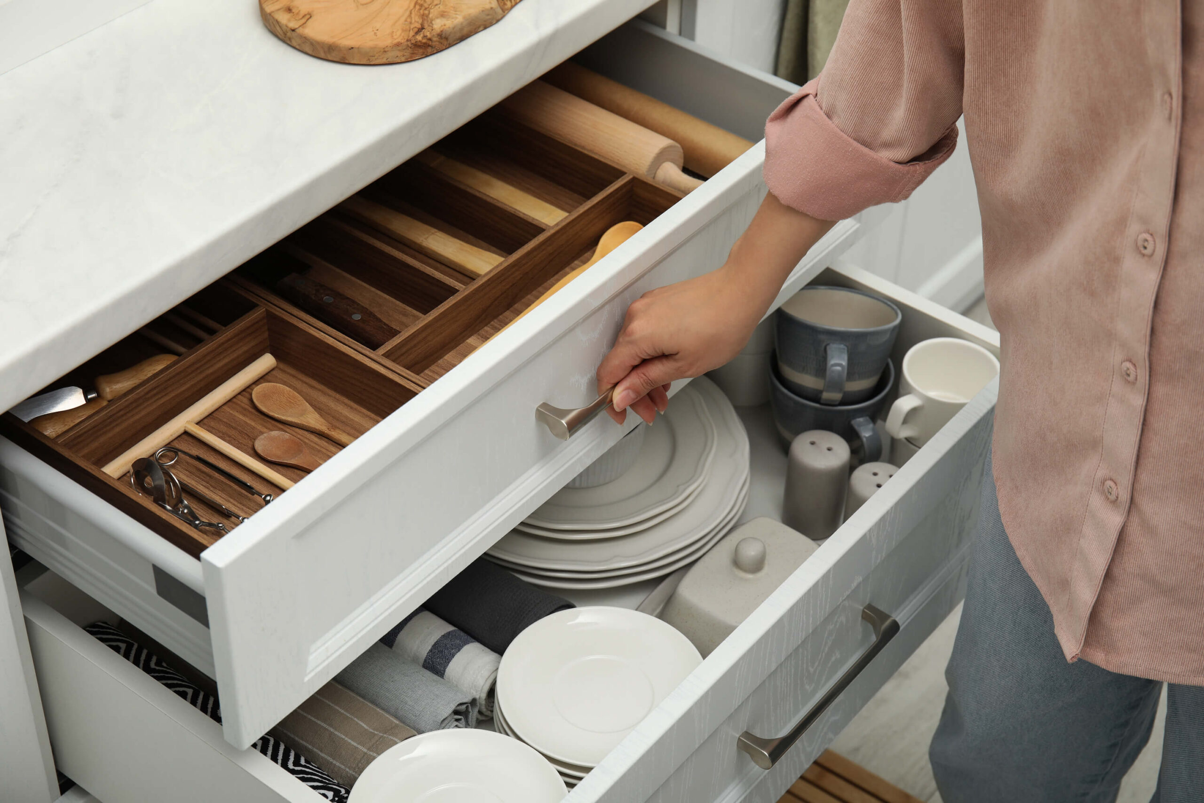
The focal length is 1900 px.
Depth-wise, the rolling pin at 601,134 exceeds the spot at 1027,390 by one foot.
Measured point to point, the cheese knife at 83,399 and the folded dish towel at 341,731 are one foot apart.
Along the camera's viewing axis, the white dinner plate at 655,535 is six feet out.
